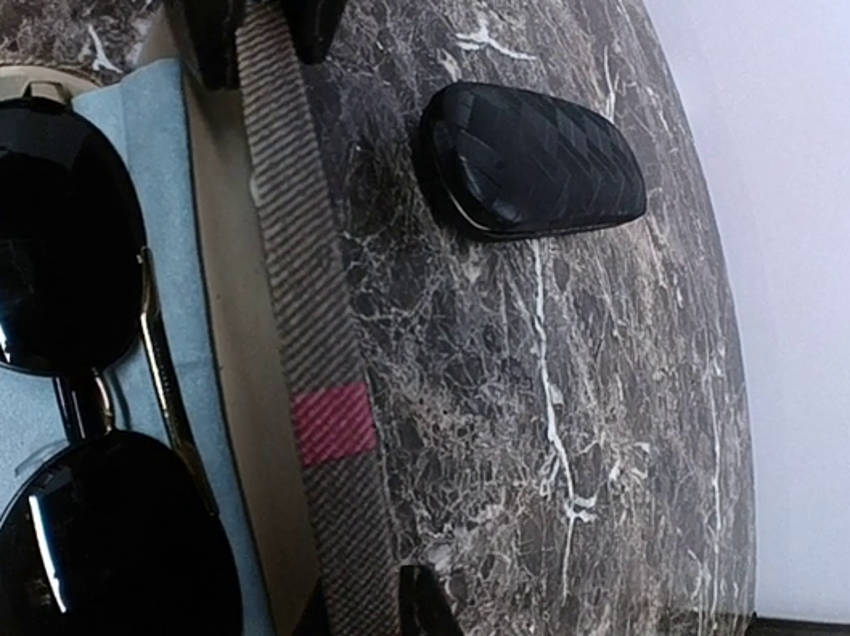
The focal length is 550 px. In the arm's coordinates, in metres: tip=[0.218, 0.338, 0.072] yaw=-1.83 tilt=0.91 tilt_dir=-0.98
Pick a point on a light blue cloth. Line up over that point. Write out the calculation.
Light blue cloth: pixel (5, 416)
Going straight down, the gripper lands at: (233, 533)
Gap right in the image ~ -0.061 m
Gap up in the image ~ 0.030 m
Image right, in the arm's axes = (cos(yaw), sin(yaw)) = (cos(-1.83), sin(-1.83)) = (-0.256, -0.967)
Image up, in the arm's axes = (-sin(yaw), cos(yaw)) = (0.967, -0.256)
Move = gap right * image right + gap up * image up = -0.061 * (-0.256, -0.967) + 0.030 * (0.967, -0.256) = (0.045, 0.051) m
New position = tip + move = (0.218, 0.338) + (0.045, 0.051) = (0.263, 0.389) m
Length of the move = sqrt(0.045**2 + 0.051**2) = 0.068 m
Already lined up (within 0.02 m)? 0.068 >= 0.02, so no
